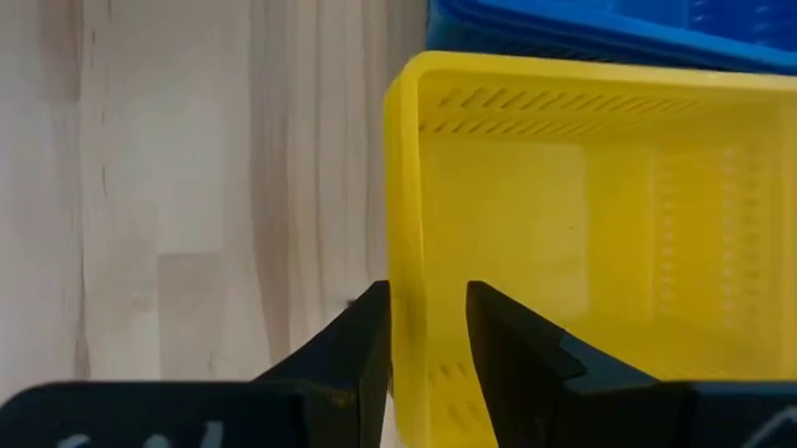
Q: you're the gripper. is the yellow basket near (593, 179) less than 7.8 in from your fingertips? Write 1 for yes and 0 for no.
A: 1
